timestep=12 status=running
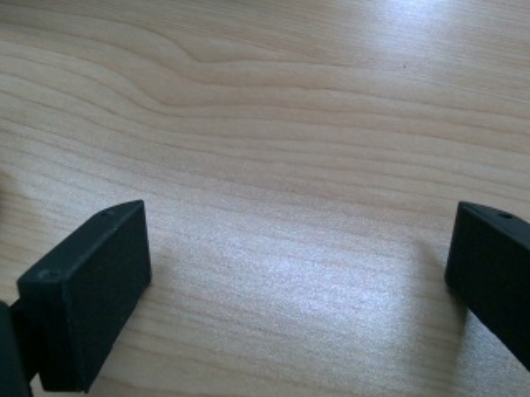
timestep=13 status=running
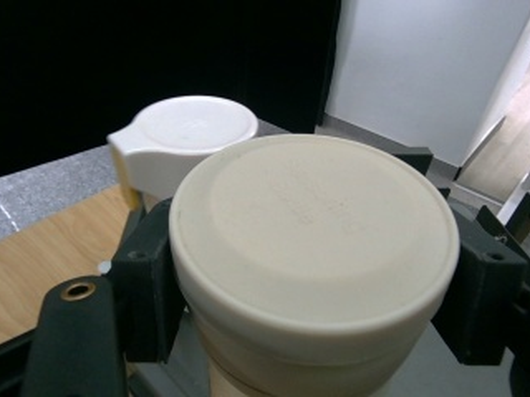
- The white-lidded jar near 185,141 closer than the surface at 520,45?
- yes
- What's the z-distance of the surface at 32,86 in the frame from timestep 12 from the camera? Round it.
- It's about 0.18m away.
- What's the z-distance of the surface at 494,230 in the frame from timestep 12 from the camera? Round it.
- 0.08m, roughly.
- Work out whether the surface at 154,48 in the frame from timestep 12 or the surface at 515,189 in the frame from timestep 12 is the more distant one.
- The surface at 154,48 in the frame from timestep 12, it's more distant.
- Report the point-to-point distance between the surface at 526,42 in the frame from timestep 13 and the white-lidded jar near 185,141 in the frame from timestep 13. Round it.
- I get 1.99m.
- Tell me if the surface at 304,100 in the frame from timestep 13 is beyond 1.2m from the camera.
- yes
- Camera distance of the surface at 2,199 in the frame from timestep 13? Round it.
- Somewhere near 1.46m.
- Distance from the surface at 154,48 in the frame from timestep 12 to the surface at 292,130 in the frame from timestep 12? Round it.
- About 0.09m.
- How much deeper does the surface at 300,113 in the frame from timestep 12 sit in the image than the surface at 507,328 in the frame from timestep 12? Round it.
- Looks like 0.09m.
